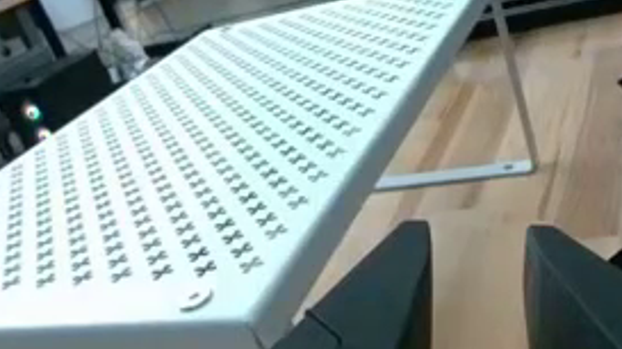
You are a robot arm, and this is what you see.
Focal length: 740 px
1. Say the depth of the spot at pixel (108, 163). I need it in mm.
355
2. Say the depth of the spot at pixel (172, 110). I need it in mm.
395
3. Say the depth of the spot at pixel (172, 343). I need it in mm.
232
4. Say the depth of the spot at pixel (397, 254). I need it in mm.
93
